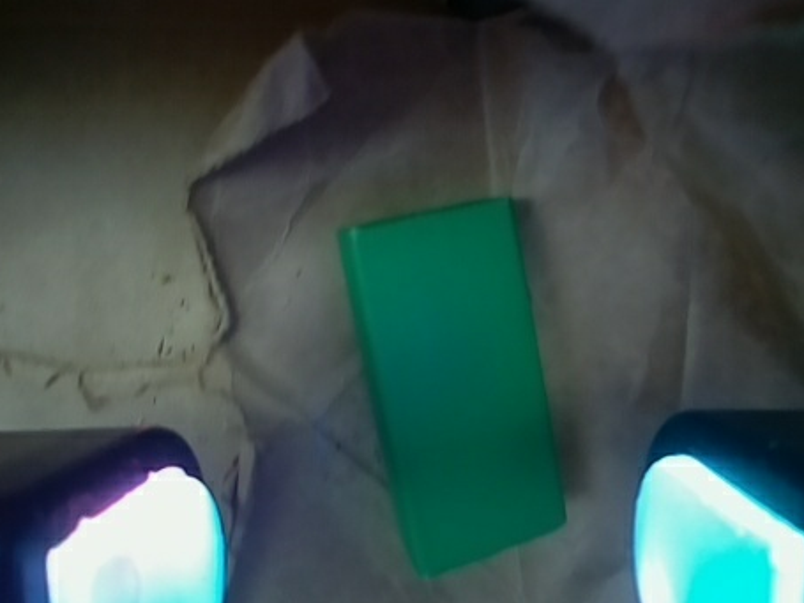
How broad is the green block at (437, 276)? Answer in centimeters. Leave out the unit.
3.0
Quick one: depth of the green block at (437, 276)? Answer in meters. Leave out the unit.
0.098
